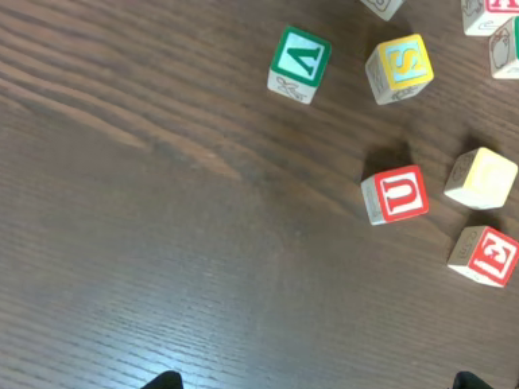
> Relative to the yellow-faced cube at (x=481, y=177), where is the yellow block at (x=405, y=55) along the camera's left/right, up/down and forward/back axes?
left by 4.9 centimeters, up by 7.4 centimeters, back by 0.6 centimeters
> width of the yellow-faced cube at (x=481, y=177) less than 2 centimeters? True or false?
false
